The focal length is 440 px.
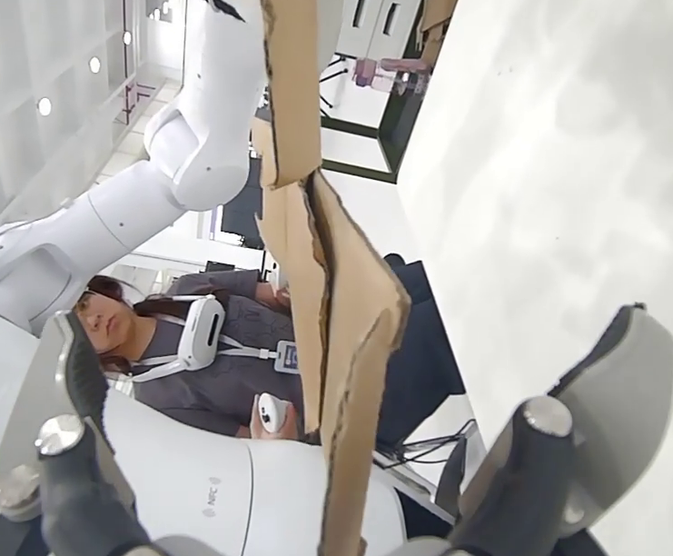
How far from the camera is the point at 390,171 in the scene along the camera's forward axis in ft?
4.19

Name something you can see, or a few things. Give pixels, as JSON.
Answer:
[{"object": "cardboard", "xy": [335, 333]}]

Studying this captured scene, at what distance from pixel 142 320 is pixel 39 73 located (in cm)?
582.2

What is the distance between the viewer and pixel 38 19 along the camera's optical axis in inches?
189.98

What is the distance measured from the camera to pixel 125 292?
3.275 feet

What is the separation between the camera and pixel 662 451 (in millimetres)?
231

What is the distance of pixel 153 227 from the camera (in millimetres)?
509

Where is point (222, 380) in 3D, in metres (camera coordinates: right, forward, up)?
(-0.258, 0.934, -0.227)

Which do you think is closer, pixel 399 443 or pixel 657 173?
pixel 657 173

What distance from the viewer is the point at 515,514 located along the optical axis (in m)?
0.07

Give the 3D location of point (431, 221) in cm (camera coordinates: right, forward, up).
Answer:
(12.3, 59.2, 7.5)

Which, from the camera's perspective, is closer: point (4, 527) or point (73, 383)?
point (4, 527)

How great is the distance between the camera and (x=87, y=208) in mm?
495

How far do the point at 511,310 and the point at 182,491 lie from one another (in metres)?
0.35

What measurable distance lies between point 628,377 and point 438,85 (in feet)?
2.06

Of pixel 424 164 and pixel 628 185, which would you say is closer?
pixel 628 185

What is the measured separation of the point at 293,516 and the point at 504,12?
0.58 meters

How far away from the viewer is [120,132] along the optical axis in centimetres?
673.2
